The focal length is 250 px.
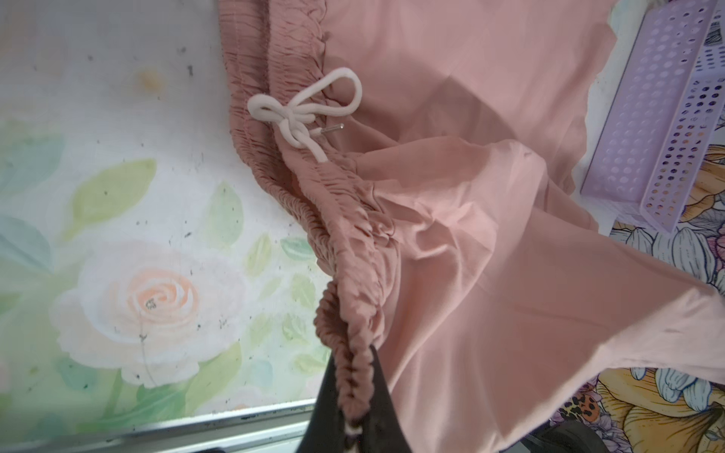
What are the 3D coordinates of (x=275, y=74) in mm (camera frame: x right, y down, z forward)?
(-50, -86, 163)

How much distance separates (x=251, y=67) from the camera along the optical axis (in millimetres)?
166

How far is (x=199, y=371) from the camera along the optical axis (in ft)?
0.692

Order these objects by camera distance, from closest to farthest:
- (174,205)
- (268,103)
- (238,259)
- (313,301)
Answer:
1. (268,103)
2. (174,205)
3. (238,259)
4. (313,301)

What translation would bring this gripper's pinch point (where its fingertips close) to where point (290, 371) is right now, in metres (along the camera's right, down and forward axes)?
(-0.063, 0.091, 0.158)

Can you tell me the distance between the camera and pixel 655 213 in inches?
16.75

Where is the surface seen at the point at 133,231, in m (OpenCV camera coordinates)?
(-0.148, 0.008, 0.171)

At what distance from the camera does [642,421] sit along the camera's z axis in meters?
0.557

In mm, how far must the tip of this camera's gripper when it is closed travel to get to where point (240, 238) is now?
147

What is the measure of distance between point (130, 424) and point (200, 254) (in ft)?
0.468

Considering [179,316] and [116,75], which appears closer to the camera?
[116,75]

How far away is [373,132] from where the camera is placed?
0.202 metres

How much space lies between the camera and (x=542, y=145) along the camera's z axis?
350 mm

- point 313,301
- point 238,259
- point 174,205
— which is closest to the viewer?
point 174,205

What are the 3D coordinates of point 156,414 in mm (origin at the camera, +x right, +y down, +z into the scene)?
(-164, 152, 211)

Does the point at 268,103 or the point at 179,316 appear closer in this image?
the point at 268,103

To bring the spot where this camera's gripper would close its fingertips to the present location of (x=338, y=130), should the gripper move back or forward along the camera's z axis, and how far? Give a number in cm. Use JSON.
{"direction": "forward", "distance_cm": 9.4}

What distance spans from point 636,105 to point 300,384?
0.640 m

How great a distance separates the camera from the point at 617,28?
406mm

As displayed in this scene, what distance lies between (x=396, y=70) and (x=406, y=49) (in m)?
0.019

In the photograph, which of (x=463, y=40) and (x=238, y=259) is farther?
(x=463, y=40)

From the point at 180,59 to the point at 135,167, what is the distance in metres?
0.071

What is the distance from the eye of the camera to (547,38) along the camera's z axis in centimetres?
30.9

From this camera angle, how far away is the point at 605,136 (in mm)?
448

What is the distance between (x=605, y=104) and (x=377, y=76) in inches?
18.99

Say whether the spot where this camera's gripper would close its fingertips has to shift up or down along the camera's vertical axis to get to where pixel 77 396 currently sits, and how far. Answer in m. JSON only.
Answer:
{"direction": "down", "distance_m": 0.065}

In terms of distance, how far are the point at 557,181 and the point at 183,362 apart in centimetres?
51.7
